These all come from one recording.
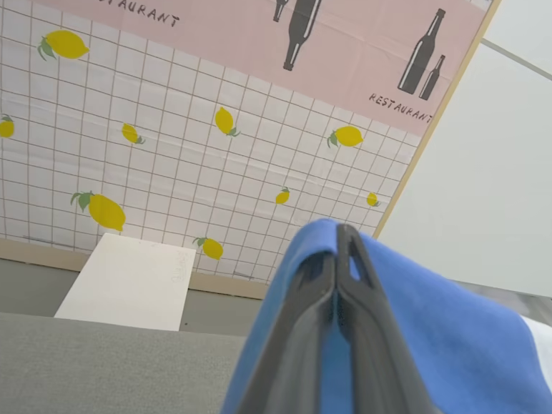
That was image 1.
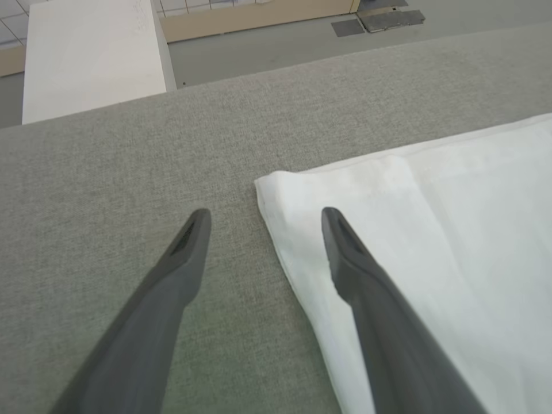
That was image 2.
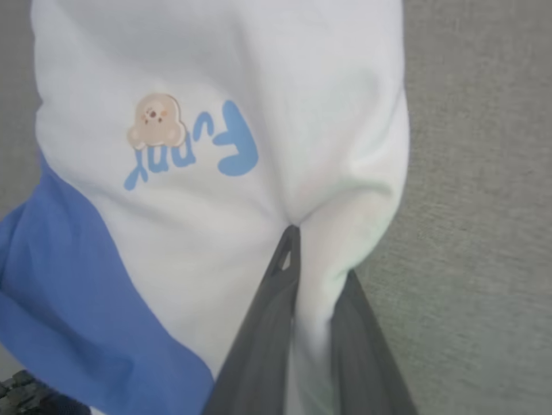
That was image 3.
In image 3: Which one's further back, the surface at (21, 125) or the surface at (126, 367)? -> surface at (21, 125)
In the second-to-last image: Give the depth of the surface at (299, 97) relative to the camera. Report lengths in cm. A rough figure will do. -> 15
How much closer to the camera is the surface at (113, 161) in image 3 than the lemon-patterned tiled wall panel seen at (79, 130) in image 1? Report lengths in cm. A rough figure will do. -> 64
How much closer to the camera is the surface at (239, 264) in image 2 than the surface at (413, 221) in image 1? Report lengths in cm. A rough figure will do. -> 102
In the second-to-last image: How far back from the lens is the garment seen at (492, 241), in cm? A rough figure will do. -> 13
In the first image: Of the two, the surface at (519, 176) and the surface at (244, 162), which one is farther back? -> surface at (519, 176)
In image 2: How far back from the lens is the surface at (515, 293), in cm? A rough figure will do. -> 12
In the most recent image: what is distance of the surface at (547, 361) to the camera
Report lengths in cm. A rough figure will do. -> 10
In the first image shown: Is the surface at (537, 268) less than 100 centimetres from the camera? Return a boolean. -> false
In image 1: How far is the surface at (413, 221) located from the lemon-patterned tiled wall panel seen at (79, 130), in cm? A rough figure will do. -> 97
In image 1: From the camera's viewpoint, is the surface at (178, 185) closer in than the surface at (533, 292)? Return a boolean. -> true
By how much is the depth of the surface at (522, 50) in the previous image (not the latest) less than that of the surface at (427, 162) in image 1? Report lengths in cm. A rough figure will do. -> 85
